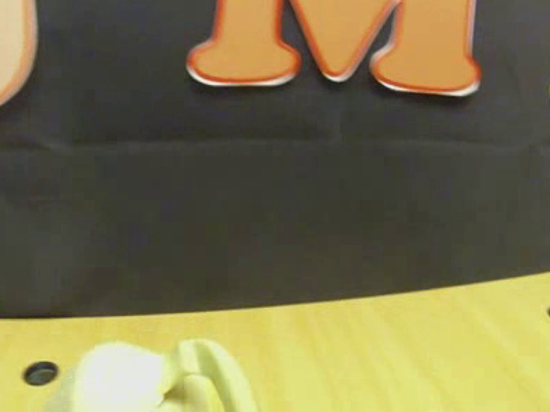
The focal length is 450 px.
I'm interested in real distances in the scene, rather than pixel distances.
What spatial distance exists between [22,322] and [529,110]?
3.133ft

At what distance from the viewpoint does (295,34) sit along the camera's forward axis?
510 millimetres

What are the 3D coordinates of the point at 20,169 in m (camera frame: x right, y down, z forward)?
(-0.352, -0.064, 0.538)

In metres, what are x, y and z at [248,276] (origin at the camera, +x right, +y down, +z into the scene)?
(-0.041, 0.126, 0.686)

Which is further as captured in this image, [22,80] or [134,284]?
[134,284]

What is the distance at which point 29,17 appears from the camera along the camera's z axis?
0.435 metres

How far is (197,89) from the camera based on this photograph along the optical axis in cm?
52.9

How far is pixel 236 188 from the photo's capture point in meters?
0.605

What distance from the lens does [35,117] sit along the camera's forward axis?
509 mm

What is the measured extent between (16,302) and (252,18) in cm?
63.1

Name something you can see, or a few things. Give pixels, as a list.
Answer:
- table (474, 401)

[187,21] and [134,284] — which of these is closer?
[187,21]

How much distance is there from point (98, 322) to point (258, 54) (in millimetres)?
543

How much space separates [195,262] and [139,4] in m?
0.426

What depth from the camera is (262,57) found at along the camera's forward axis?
1.698ft

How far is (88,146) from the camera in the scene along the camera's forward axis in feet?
1.788

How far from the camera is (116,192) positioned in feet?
1.919
